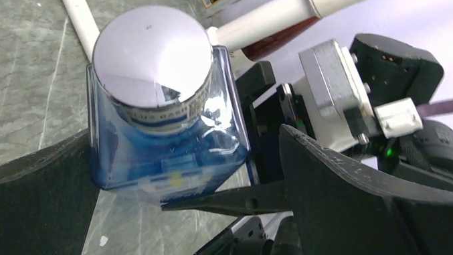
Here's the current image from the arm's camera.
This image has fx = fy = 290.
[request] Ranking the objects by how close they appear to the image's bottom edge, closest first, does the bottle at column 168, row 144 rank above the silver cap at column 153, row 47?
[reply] Yes.
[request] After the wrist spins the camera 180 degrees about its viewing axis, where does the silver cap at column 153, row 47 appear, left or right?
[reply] Right.
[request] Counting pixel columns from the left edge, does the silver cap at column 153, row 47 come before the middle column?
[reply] Yes.
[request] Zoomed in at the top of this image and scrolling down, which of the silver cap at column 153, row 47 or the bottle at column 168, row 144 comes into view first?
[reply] The silver cap.
